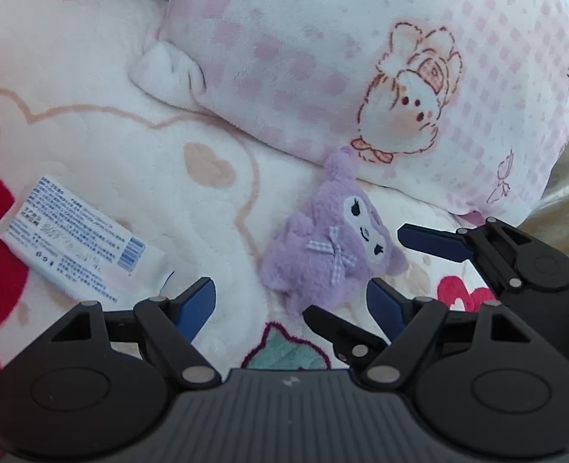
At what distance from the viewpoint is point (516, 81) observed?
0.26 meters

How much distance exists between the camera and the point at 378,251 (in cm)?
20.5

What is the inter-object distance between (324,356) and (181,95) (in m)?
0.19

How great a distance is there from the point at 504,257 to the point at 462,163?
170 mm

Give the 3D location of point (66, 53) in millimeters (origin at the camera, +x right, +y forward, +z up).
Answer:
(-147, 148, 116)

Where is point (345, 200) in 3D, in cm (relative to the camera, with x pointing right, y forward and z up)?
(3.9, 20.0, 2.0)

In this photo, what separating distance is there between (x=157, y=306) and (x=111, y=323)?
0.056ft

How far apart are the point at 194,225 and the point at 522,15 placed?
0.38 m

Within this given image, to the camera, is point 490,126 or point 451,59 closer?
point 451,59

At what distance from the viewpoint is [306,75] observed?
188 millimetres

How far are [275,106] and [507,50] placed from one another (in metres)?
0.26

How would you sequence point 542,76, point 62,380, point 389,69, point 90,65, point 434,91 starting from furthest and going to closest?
point 542,76 > point 434,91 > point 389,69 > point 90,65 > point 62,380

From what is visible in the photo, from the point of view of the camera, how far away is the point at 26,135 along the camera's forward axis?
4.99 inches

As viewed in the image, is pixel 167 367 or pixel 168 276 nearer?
pixel 167 367

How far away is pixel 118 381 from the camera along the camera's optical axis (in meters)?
0.05

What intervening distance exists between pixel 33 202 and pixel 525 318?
0.24 meters

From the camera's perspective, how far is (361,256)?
0.631 ft

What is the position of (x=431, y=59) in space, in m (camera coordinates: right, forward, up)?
(0.121, 0.211, 0.140)

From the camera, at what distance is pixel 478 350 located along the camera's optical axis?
0.06 m

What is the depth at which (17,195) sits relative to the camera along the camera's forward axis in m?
0.12

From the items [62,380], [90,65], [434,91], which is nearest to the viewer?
[62,380]

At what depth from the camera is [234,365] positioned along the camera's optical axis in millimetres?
163
